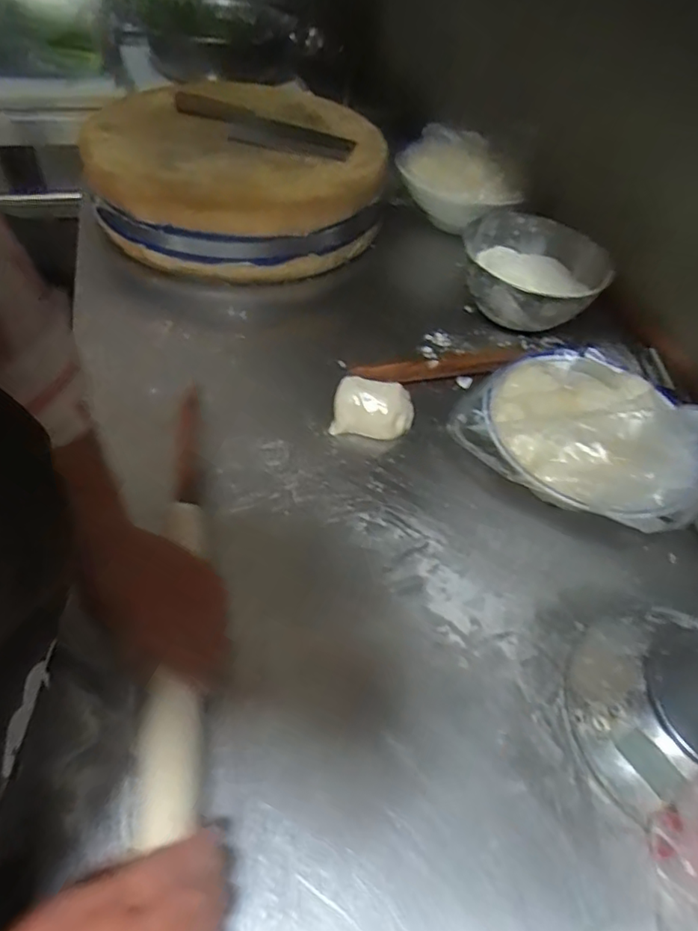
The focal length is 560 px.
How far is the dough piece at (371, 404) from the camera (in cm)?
66.2
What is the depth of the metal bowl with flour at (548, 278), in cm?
81.6
